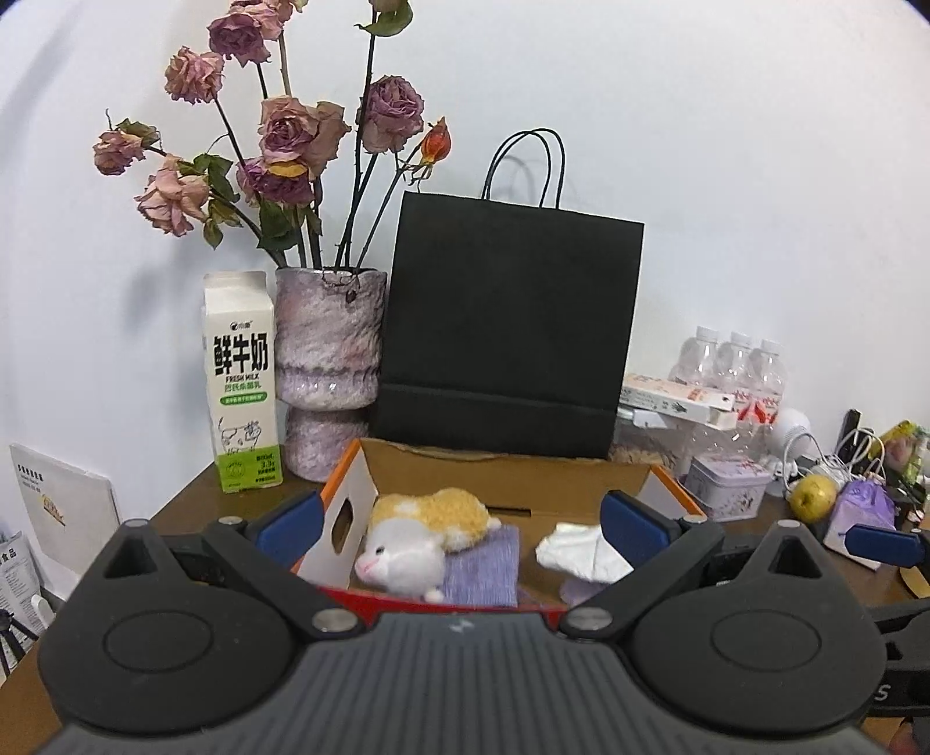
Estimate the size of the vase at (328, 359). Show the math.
Real size ≈ 14.2 cm
Endpoints: (327, 410), (331, 271)
Size in pixels = √((331 - 327)² + (410 - 271)²) = 139 px
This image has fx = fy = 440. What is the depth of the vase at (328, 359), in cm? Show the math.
Depth = focal length × real size / size in pixels = 440 × 14.2 / 139 = 44.9 cm
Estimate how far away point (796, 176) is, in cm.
46.9
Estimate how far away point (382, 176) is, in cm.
49.3
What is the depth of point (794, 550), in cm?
7.3
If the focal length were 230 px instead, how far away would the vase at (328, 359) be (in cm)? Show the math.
Depth = focal length × real size / size in pixels = 230 × 14.2 / 139 = 23.5 cm
